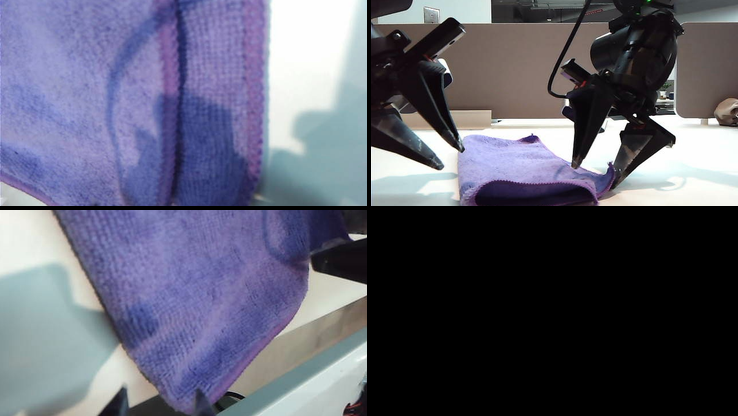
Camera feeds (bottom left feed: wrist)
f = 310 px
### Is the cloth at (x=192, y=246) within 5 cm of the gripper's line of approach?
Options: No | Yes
Yes

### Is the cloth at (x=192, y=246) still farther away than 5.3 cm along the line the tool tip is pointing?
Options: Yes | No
Yes

